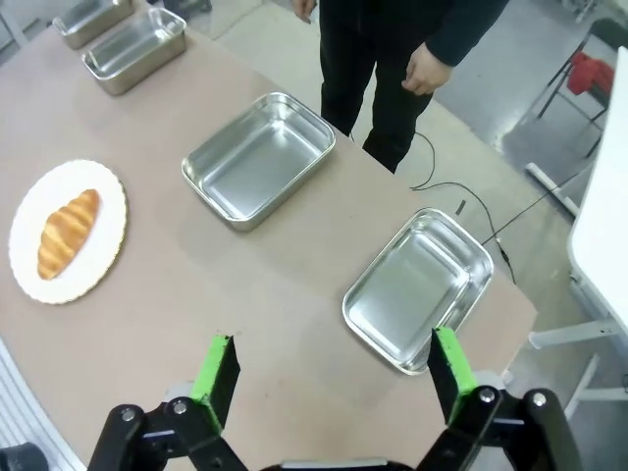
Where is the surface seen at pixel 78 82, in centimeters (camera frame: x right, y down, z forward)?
(-45.8, -31.0, 53.3)

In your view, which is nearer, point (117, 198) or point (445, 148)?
point (117, 198)

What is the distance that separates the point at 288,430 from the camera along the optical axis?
0.380 m

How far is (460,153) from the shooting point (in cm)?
160.0

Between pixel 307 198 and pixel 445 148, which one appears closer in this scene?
pixel 307 198

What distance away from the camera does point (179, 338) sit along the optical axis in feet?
1.334

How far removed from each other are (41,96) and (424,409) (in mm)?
864

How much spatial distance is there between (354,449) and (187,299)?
0.277 meters

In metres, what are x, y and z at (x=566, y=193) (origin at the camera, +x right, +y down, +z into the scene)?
(1.337, -0.259, 1.540)

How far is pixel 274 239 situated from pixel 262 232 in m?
0.019

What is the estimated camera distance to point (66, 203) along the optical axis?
446 millimetres

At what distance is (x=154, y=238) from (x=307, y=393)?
0.926 ft

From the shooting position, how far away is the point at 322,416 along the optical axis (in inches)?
15.29

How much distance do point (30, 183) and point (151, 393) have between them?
1.339 ft

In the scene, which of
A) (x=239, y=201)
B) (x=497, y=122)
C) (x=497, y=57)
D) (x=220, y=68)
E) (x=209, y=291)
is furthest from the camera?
(x=497, y=57)

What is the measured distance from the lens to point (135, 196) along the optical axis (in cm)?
46.4

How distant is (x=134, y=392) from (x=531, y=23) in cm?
336.5

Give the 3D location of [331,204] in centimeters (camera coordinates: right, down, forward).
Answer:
(2.2, -5.1, 47.9)

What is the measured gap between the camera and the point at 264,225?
1.520 ft

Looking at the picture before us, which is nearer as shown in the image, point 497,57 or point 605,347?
point 605,347

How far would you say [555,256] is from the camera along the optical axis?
4.757ft

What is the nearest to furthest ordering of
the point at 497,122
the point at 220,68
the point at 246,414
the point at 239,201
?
the point at 246,414, the point at 239,201, the point at 220,68, the point at 497,122

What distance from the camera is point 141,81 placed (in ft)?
1.756
